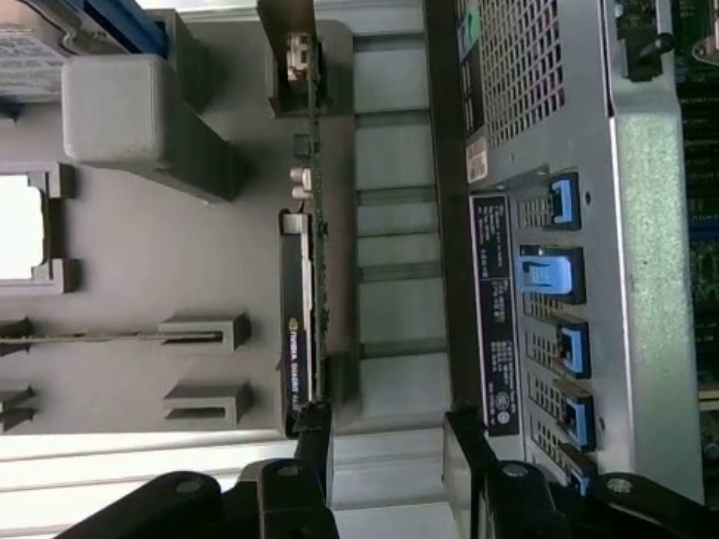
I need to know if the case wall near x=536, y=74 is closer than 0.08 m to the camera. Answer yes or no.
No.
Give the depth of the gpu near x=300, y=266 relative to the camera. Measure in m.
Its depth is about 0.220 m.
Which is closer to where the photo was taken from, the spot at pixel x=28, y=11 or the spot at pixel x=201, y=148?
It's the spot at pixel x=28, y=11.
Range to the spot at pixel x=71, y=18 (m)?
Estimated at 0.184 m.
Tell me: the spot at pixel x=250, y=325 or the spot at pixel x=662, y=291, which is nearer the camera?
Pretty sure it's the spot at pixel x=662, y=291.
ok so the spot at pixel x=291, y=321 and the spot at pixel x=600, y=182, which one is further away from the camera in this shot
The spot at pixel x=291, y=321 sits farther back.
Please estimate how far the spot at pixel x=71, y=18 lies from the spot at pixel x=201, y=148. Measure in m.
Around 0.059 m.
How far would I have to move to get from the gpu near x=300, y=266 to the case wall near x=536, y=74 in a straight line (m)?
Somewhere around 0.106 m.
